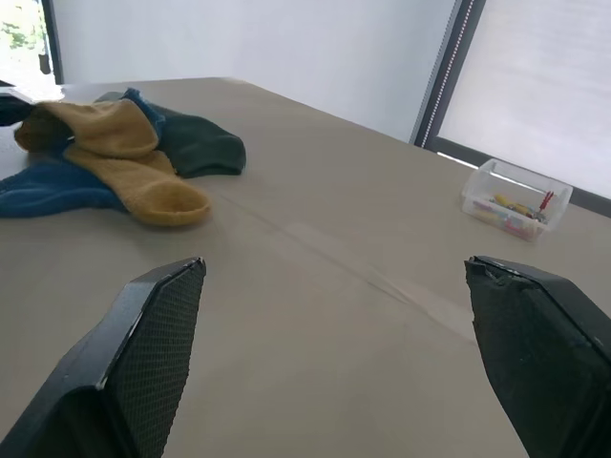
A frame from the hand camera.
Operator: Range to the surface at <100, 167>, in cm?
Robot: roughly 34.9 cm
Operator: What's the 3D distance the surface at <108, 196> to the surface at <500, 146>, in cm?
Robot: roughly 74.3 cm
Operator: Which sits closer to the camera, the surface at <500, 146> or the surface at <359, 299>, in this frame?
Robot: the surface at <359, 299>
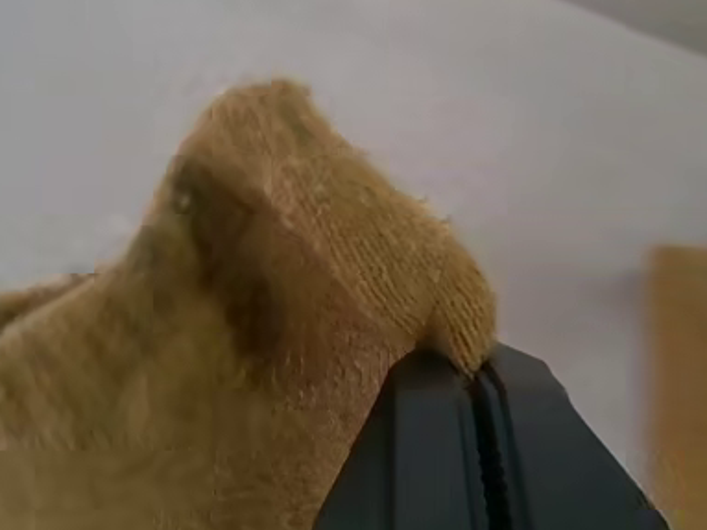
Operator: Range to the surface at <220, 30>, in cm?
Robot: roughly 35.5 cm
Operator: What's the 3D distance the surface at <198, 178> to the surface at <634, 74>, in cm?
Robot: roughly 32.7 cm
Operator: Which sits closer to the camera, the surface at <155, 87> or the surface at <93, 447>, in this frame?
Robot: the surface at <93, 447>
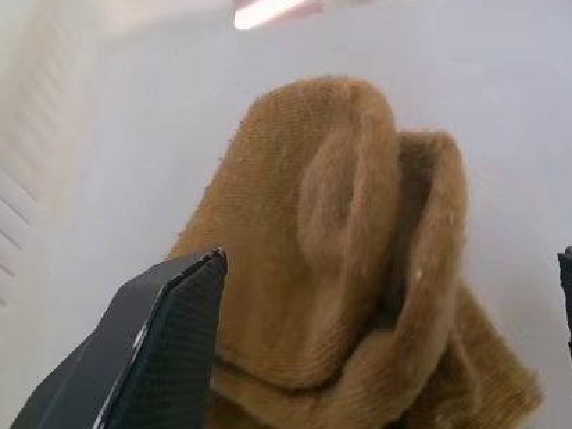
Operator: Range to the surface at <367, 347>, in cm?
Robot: roughly 9.5 cm
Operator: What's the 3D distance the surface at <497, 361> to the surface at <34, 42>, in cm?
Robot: roughly 17.7 cm
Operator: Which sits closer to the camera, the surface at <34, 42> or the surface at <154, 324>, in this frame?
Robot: the surface at <154, 324>
